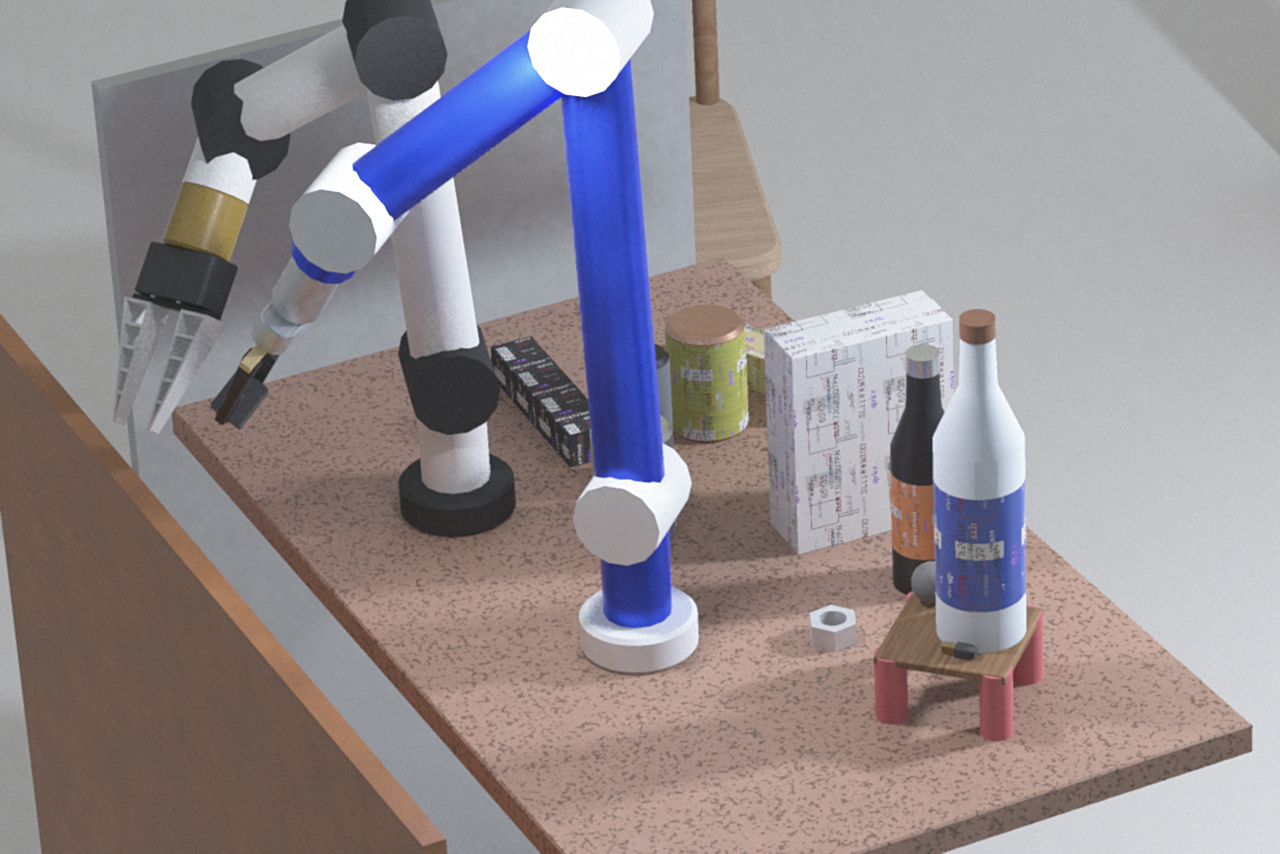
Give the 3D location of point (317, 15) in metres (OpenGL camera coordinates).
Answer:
(-0.456, 0.582, -7.461)

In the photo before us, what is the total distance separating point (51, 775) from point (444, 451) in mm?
585

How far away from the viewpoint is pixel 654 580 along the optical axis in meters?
4.53

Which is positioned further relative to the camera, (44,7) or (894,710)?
(44,7)

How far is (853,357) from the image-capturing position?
4.63 meters

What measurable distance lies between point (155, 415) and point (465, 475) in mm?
287

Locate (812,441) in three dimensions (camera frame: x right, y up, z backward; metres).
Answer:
(0.152, -0.013, -4.656)

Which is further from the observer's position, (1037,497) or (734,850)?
(1037,497)

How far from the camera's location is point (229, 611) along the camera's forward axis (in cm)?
439.0

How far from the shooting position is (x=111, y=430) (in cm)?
646.2

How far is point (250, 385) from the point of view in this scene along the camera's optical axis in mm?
4588

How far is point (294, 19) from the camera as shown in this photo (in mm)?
7453

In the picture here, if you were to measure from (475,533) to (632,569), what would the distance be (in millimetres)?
281

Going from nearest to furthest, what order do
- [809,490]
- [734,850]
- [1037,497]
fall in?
[734,850], [809,490], [1037,497]

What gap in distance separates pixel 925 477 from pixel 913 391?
7.9cm

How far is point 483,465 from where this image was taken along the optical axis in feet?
15.62

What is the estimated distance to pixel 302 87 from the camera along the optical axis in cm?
461.4
